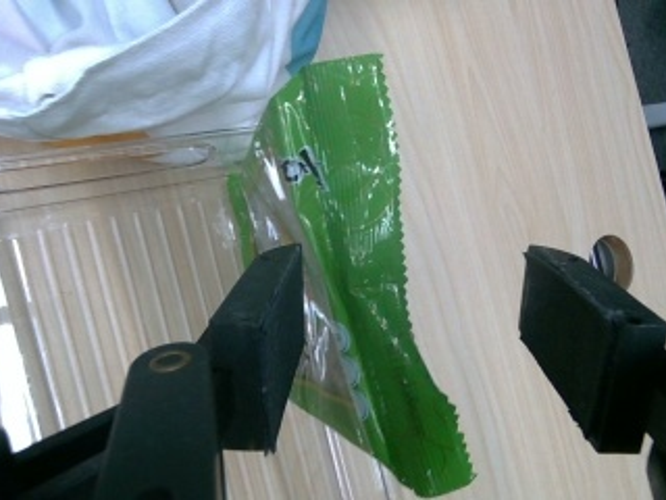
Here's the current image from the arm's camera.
Question: Depth of the point at (519, 282) from the viewer? Answer in m. Digits only.
Answer: 0.308

Question: Depth of the point at (184, 294) from the viewer? Answer in m. Digits only.
Answer: 0.242

Question: Depth of the point at (277, 69) from the viewer? Answer in m. Digits only.
Answer: 0.196

